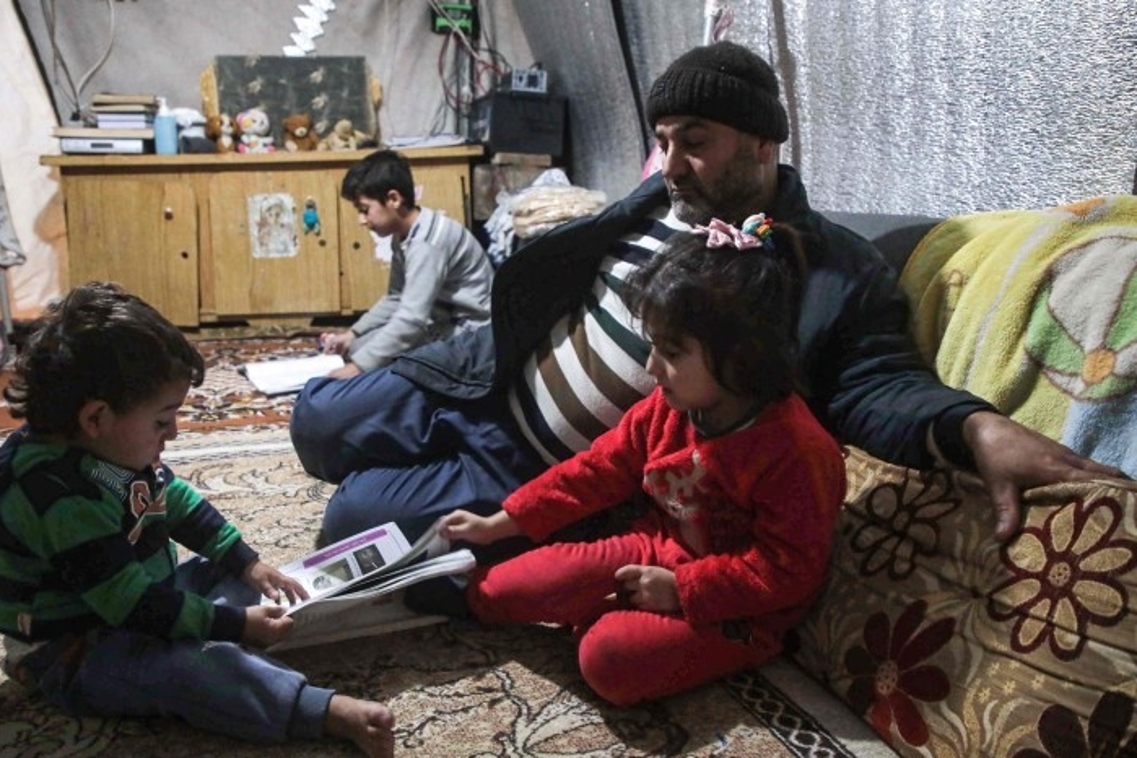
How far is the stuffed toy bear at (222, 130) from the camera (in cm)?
407.4
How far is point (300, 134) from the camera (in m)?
4.10
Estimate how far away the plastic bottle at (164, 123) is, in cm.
385.7
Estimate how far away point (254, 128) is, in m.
4.05
